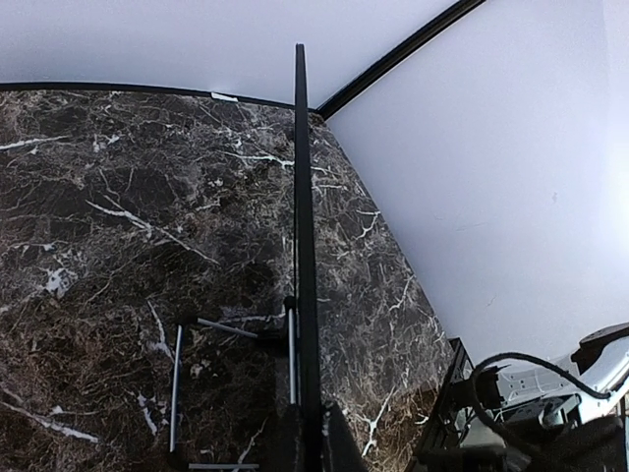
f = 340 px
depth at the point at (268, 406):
34.3 cm
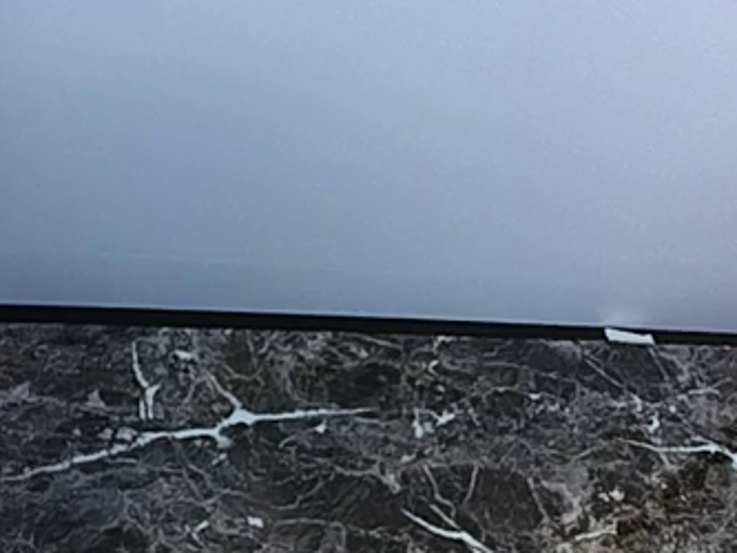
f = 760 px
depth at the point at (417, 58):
50.2 cm
